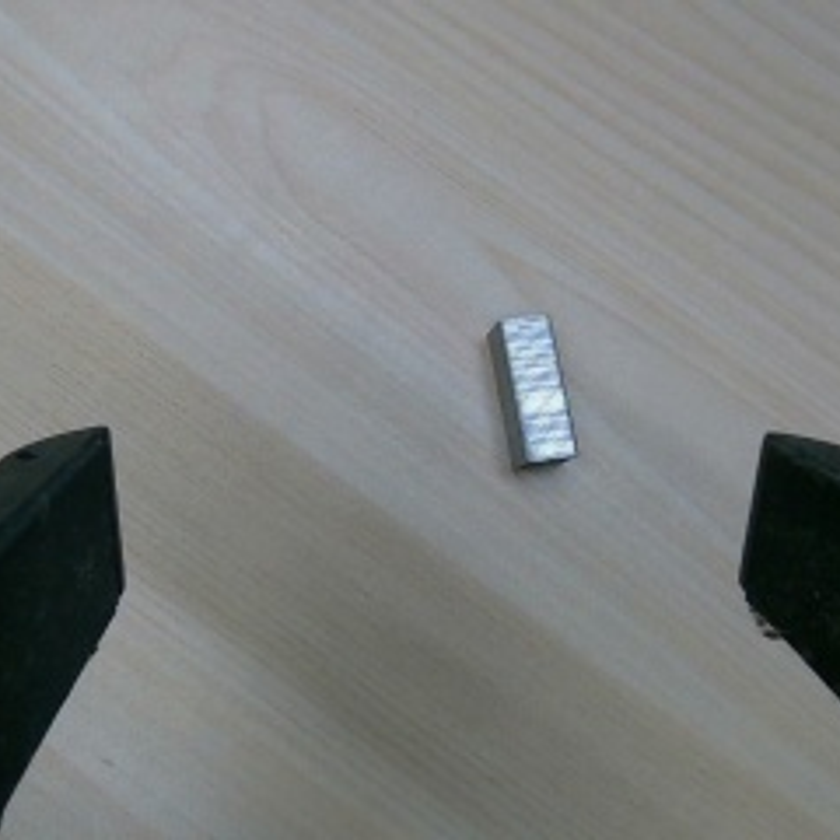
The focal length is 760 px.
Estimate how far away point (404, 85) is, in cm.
20.0
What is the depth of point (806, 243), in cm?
20.2
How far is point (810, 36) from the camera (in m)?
0.218
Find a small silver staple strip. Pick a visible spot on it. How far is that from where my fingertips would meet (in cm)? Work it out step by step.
Where the fingertips would meet: pixel (426, 463), depth ≈ 11.2 cm
Small silver staple strip: pixel (533, 390), depth ≈ 17.4 cm
Ahead = object depth − fingertip depth = 17.4 − 11.2 = 6.2 cm
Right of the fingertips ≈ 2.9 cm
Down from the fingertips ≈ -1.3 cm
Distance = √(ahead² + right² + down²) = √(6.2² + 2.9² + (-1.3)²) = 7.0 cm
